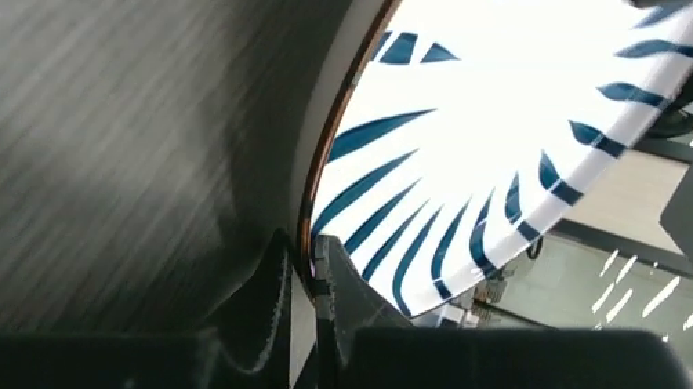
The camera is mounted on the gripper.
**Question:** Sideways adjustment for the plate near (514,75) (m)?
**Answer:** 0.063 metres right

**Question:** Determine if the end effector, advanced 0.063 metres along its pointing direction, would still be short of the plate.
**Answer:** No

